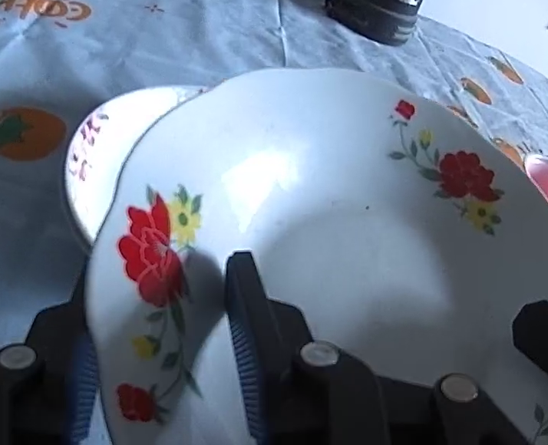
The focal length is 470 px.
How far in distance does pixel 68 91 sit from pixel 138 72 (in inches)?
2.62

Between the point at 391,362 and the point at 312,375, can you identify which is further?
the point at 391,362

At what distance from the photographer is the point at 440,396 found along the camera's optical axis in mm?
76

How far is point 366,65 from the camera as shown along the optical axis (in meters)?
0.519

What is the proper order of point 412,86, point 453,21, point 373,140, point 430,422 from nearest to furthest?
point 430,422, point 373,140, point 412,86, point 453,21

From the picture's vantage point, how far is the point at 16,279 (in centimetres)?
20.3

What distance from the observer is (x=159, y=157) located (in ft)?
0.393

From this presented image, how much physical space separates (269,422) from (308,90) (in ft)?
0.376

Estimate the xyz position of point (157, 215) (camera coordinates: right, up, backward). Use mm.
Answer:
(-29, 2, -115)

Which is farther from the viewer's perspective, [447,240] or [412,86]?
[412,86]

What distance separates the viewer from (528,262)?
0.542 ft

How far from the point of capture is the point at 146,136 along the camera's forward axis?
0.385ft

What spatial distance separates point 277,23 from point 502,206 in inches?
16.66

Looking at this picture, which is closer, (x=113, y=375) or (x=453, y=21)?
(x=113, y=375)

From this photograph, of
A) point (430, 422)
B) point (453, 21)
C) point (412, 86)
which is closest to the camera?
point (430, 422)

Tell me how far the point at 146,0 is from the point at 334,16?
0.271 m

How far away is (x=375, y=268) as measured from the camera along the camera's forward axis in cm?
15.9

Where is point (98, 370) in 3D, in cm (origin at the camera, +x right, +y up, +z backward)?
(-3.3, -3.1, -8.6)

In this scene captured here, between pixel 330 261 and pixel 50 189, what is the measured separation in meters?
0.175

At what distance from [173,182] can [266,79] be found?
0.166ft

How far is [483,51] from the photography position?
2.603 feet

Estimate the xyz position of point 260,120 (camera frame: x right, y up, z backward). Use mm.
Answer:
(-4, 32, -148)

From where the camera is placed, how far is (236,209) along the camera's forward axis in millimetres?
140
